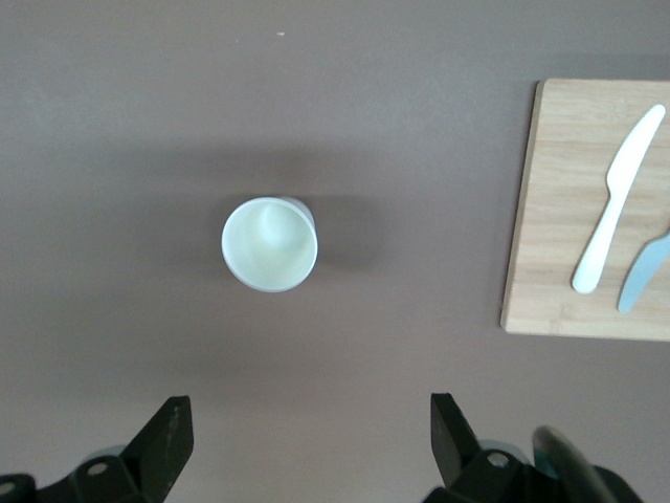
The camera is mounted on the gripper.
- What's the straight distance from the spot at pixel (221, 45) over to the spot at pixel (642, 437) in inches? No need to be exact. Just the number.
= 23
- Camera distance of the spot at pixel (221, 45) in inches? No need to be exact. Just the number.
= 14
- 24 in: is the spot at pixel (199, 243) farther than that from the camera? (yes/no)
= no
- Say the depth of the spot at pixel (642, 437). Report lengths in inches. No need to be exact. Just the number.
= 17
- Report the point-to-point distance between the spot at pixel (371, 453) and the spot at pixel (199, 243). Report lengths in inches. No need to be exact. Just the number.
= 12
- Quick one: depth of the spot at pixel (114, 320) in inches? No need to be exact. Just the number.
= 17
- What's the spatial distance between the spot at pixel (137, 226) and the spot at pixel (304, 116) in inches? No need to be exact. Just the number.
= 8
